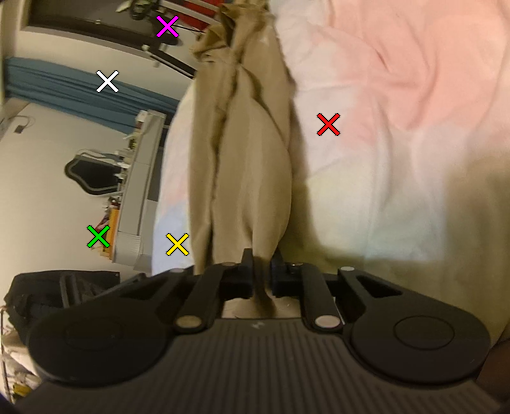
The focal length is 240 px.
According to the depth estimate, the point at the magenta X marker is 1.294 metres from the camera.
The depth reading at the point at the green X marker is 1.395 metres.
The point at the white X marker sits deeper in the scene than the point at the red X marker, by 1.331 metres.
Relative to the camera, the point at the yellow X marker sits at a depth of 0.448 metres.
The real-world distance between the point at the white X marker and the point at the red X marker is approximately 2.103 metres.
